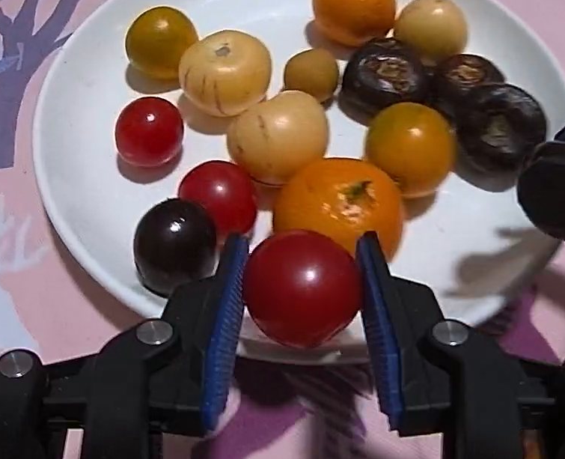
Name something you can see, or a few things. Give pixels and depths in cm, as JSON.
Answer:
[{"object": "red tomato", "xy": [302, 289], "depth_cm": 11.0}]

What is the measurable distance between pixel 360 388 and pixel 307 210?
0.07 m

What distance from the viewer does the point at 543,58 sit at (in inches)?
7.95

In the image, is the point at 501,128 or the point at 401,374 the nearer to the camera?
the point at 401,374

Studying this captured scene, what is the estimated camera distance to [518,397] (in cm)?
7.1

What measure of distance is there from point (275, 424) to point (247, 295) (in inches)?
2.58

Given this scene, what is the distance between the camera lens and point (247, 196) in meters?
0.17

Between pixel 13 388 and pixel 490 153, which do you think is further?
pixel 490 153

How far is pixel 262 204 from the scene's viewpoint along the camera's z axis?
188 mm

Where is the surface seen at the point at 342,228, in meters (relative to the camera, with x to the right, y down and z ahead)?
(0.019, 0.000, 0.146)

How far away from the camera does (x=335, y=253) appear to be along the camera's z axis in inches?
4.59

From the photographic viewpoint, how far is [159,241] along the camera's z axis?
141mm

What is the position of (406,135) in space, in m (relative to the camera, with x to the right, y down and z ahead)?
(0.046, -0.034, 0.165)

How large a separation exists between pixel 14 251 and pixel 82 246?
0.211 feet

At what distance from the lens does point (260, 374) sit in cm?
16.4

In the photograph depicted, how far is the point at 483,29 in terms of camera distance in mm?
230

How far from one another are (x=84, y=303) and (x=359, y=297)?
116 mm

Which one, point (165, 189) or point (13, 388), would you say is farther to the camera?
point (165, 189)
